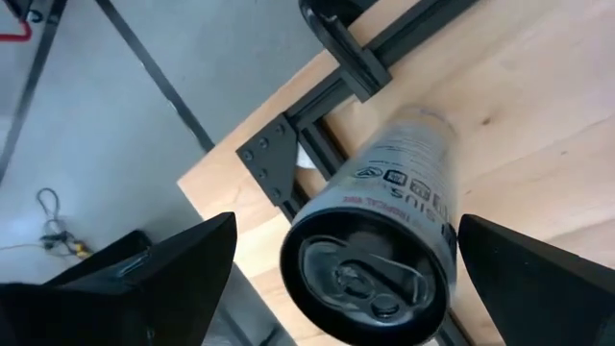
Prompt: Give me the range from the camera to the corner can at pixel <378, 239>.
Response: 3.4 in

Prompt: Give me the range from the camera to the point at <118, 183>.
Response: 68.0 in

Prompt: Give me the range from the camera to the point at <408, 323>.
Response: 3.7 in

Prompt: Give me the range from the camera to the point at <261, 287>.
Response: 13.9 in

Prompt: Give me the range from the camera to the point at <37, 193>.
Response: 85.0 in

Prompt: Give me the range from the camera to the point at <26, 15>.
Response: 57.4 in

